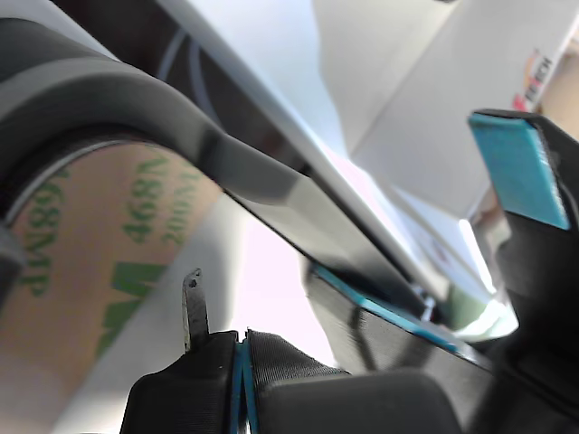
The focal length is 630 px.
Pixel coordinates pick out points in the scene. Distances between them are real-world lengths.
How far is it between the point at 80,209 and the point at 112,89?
0.067 ft

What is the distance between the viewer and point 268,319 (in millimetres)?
150

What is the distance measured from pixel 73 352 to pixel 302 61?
0.201 meters

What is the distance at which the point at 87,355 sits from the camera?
0.353 feet

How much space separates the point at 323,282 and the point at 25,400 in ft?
0.245

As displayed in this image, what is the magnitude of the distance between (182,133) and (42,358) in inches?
1.91

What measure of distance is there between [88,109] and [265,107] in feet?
0.628

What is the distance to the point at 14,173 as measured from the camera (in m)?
0.087

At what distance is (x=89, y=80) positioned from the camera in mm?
92

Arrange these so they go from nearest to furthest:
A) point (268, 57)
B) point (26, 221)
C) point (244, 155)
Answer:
point (26, 221) < point (244, 155) < point (268, 57)

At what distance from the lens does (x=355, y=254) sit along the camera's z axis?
0.443ft

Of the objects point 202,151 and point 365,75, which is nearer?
point 202,151

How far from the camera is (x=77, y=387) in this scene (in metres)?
0.109

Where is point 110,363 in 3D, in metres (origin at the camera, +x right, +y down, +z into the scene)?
(-0.037, 0.026, 0.114)

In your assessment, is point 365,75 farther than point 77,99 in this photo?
Yes

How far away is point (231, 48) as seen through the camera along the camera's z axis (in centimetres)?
24.4

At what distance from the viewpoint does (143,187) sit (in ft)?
0.330

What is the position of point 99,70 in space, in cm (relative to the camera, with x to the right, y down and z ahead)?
(-3.2, -2.6, 9.3)

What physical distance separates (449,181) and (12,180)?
0.253 m

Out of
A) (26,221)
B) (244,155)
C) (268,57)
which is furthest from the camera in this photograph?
(268,57)

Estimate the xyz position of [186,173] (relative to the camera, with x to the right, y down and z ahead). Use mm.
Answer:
(-19, -10, 107)

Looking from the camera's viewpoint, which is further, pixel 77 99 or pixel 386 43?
pixel 386 43

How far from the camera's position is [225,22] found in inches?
9.15
